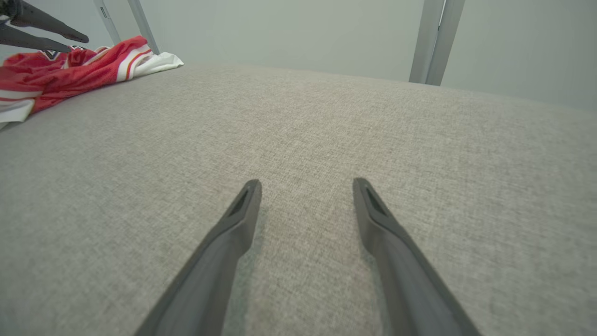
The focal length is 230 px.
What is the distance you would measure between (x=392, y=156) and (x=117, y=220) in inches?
6.18

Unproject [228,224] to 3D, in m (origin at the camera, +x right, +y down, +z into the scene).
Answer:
(-0.025, 0.020, 0.083)

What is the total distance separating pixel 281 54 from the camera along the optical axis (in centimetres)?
67.4

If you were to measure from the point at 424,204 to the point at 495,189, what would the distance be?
3.9 centimetres

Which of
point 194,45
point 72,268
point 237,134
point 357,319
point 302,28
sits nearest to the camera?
point 357,319

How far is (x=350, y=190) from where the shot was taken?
0.391 feet

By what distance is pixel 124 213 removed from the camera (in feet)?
0.403

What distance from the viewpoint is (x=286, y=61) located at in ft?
2.223

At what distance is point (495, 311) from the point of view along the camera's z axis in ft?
0.242

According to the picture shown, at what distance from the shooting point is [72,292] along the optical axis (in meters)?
0.093

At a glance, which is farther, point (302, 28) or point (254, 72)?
point (302, 28)

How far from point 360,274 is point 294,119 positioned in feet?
0.412

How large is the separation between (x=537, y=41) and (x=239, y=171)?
580 millimetres

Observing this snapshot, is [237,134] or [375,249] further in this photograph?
[237,134]

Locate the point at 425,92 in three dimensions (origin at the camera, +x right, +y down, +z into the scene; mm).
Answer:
(117, -69, 211)

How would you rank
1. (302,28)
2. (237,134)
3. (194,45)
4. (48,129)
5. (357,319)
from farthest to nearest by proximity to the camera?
(194,45), (302,28), (48,129), (237,134), (357,319)

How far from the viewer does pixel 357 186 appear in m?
0.103

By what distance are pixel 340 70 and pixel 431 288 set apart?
624 mm

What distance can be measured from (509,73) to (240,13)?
679 millimetres

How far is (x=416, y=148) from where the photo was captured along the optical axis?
142 mm

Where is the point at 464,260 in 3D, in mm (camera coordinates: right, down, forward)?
(64, 36, 87)

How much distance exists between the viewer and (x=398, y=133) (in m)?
0.157

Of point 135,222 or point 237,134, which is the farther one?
point 237,134
